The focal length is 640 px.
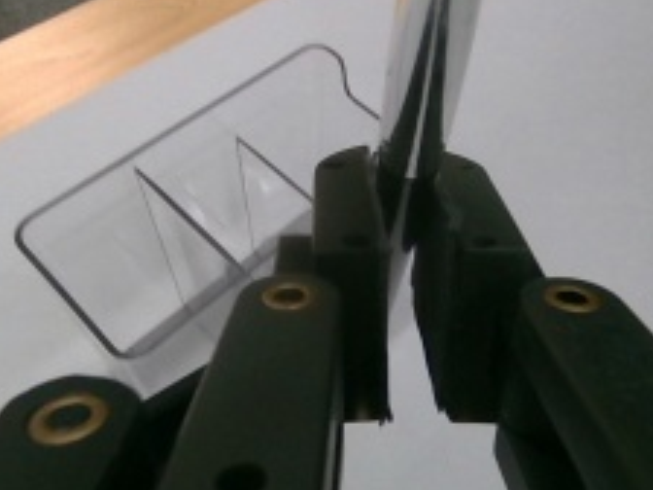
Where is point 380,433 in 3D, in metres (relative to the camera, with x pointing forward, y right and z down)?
(0.261, 0.023, 0.078)

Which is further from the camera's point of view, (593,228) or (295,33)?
(295,33)

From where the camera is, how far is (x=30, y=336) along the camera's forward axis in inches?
11.20

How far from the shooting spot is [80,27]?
0.432 m

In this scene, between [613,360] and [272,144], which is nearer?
[613,360]

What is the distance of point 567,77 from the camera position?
0.383 m

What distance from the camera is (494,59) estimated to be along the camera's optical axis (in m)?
0.391

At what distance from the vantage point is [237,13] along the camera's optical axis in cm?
44.0

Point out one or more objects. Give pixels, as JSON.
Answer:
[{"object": "clear tray", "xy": [106, 226]}]

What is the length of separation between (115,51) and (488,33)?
24.1 cm

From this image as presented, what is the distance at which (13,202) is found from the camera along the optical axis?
0.326m

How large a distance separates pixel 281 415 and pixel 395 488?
0.676 ft

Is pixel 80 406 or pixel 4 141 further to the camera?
pixel 4 141

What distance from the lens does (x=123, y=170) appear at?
0.685 ft

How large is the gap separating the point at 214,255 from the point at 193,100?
0.187 metres

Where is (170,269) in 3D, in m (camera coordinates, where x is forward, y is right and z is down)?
(0.268, -0.065, 0.010)

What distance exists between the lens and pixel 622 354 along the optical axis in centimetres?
6.8
